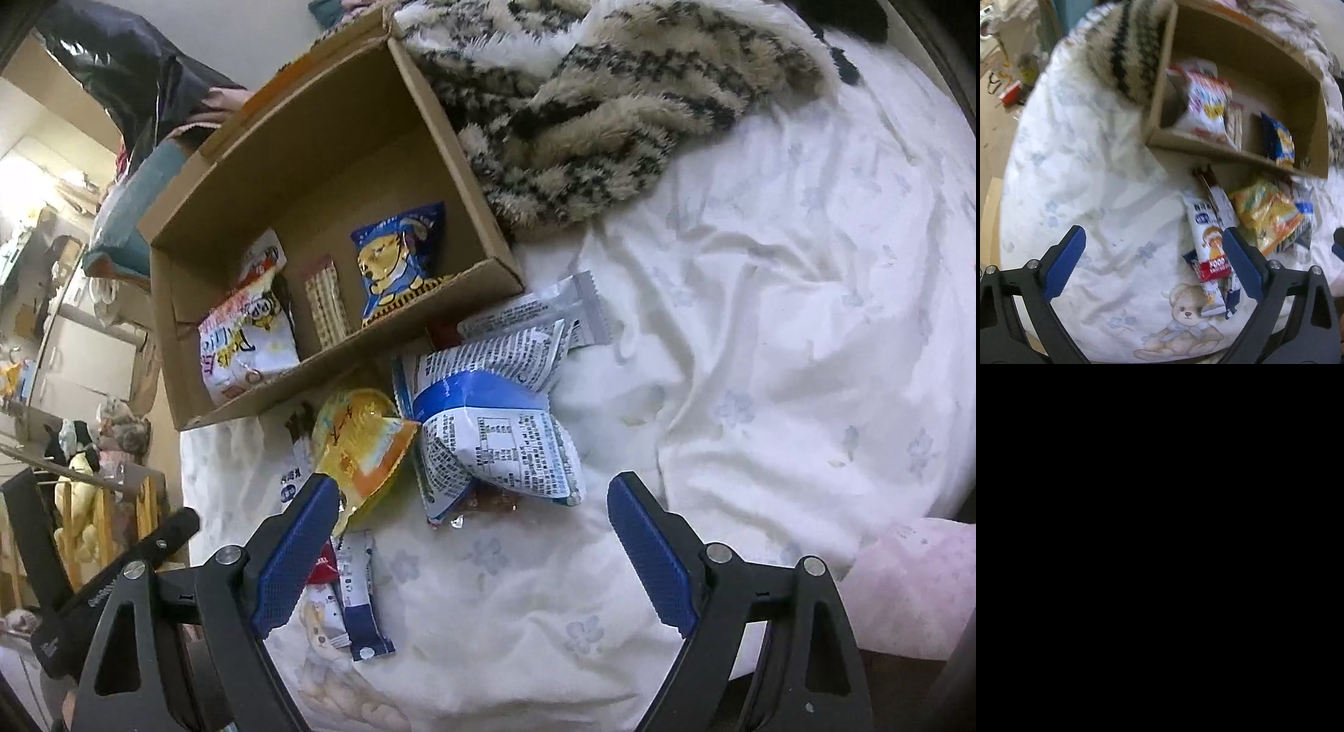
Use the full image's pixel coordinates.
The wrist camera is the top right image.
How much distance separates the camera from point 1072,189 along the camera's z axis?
0.181m

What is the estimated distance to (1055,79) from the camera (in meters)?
0.232

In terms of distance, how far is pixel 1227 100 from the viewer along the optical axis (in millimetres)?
186

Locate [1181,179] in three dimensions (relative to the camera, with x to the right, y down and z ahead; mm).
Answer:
(24, -3, 213)

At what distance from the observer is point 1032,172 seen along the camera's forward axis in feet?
0.580

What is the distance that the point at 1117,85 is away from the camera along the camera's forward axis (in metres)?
0.219

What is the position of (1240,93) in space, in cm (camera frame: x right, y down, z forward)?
(13.7, -15.1, 24.6)

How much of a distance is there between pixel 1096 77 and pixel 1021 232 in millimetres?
265

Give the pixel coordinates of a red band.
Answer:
(1215,269)

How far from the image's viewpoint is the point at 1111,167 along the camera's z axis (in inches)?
7.85

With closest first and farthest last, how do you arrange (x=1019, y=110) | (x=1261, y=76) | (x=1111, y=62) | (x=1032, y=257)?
1. (x=1032, y=257)
2. (x=1111, y=62)
3. (x=1261, y=76)
4. (x=1019, y=110)

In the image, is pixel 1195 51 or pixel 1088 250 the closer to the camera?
pixel 1088 250

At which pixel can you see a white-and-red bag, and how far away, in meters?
(1208, 106), 0.167 meters

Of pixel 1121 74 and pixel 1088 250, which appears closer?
pixel 1088 250

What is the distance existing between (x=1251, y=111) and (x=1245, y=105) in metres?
0.016

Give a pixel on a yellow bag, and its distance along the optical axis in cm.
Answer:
(1264, 213), 17.5 cm

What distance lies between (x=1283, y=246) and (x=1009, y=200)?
375 millimetres

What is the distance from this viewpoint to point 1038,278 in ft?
0.173

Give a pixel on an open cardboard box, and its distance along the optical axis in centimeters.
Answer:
[1208,147], 15.4 centimeters

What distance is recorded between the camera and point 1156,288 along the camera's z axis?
6.43 inches

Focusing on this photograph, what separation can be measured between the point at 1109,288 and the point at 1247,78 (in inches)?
15.10
